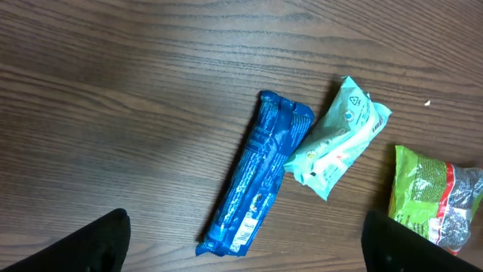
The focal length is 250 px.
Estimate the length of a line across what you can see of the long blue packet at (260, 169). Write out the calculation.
Physical size: about 18.5 cm
Edges: (225, 254), (289, 100)
Size in the image = sqrt((289 - 225)^2 + (254 - 100)^2) = 167 px
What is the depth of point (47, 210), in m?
0.238
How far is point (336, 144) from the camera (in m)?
0.252
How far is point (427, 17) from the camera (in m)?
0.273
